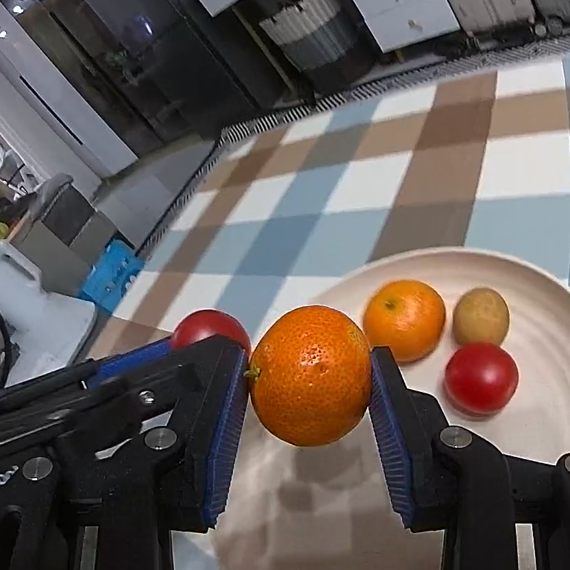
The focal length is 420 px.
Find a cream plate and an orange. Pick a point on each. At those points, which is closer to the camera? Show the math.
Cream plate: at (314, 547), depth ≈ 16.2 cm
Orange: at (310, 364), depth ≈ 10.7 cm
Depths: 10.7 < 16.2
Answer: orange
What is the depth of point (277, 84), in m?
2.081
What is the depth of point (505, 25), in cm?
124.2
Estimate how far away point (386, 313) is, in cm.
19.5
